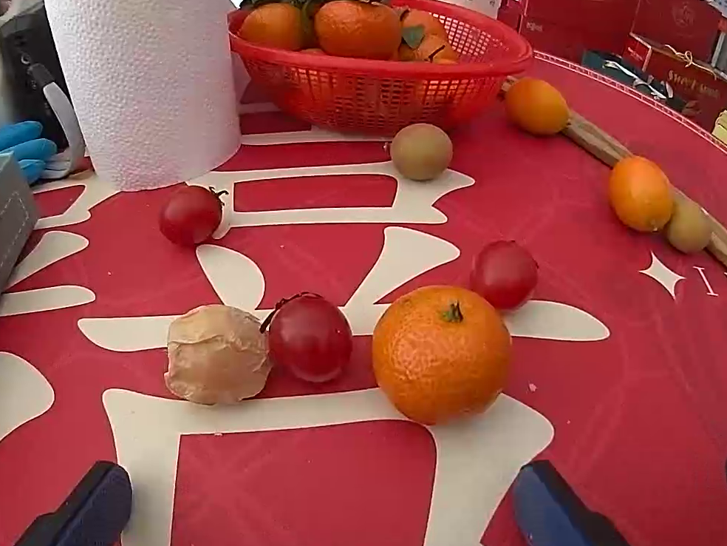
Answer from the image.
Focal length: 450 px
In the image, to move the white paper towel roll to the dark red cherry tomato located at [310, 338], is the direction down or up?
down
Tell me whether the dark red cherry tomato located at [310, 338] is left or right of the white paper towel roll in the image.
right
To bring the dark red cherry tomato located at [310, 338] to the large orange mandarin, is the motion to the right or to the left in the image?
right
in the image, relative to the large orange mandarin, is the papery tan husked fruit located at [218, 354] left or right?
left
Does the dark red cherry tomato located at [310, 338] span less than 1.1 cm in width?
No.
If the fingers spread to 5 cm, is the large orange mandarin too wide for them?
No.
